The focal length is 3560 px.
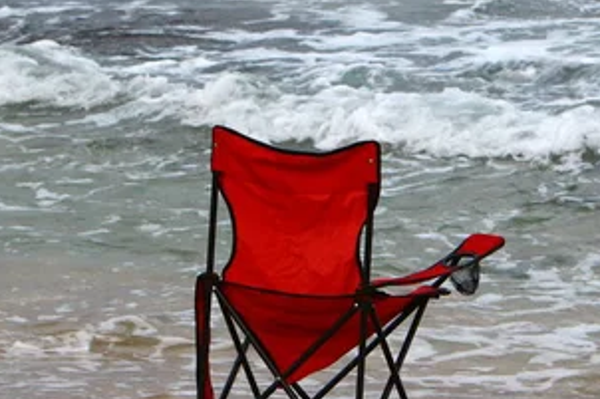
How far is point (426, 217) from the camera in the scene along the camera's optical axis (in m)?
17.0

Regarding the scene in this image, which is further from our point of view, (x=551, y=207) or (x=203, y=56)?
(x=203, y=56)

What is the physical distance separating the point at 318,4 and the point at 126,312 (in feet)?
48.9

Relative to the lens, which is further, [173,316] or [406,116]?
[406,116]

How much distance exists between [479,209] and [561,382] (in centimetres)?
537

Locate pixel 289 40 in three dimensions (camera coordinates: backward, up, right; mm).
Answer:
(-25938, 1159, -80)

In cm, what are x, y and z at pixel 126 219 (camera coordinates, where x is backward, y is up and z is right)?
(-1707, -10, -83)

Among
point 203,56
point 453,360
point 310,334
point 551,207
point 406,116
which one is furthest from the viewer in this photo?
point 203,56

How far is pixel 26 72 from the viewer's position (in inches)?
935

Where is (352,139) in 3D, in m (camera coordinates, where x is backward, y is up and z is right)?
(-20.85, 0.35, 0.31)

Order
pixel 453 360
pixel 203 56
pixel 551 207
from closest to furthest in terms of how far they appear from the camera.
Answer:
pixel 453 360
pixel 551 207
pixel 203 56

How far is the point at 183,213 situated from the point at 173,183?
1355mm

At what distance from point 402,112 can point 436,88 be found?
1.69 m

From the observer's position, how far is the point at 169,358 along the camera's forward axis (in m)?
12.8

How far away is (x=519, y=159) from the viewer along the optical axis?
19.3 metres

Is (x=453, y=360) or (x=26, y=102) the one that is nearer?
(x=453, y=360)

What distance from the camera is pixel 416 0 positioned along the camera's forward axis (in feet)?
94.0

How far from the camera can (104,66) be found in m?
24.6

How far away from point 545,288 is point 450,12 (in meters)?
13.2

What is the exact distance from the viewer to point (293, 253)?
10.6 meters

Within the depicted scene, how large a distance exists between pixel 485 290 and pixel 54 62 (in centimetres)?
1048

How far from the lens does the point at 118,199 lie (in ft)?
58.8

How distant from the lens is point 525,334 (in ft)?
43.4
